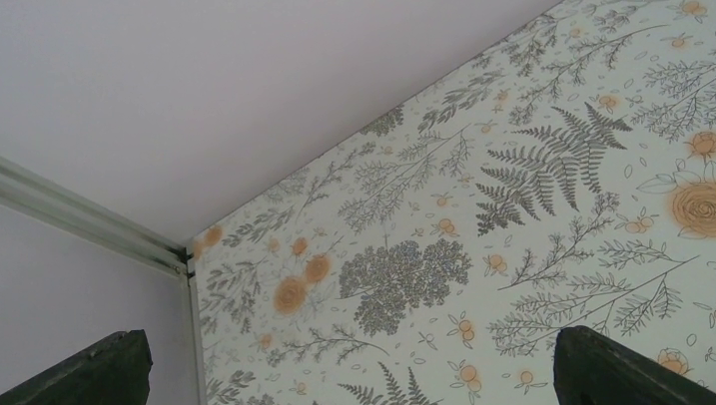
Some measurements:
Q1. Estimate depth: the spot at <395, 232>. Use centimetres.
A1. 43.0

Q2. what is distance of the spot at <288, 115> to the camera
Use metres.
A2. 0.487

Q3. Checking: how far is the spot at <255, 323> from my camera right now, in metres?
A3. 0.457

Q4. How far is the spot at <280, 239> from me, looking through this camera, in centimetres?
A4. 49.4

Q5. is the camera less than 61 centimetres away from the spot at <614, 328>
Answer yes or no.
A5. yes

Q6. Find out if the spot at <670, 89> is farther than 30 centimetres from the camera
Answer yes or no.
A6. yes

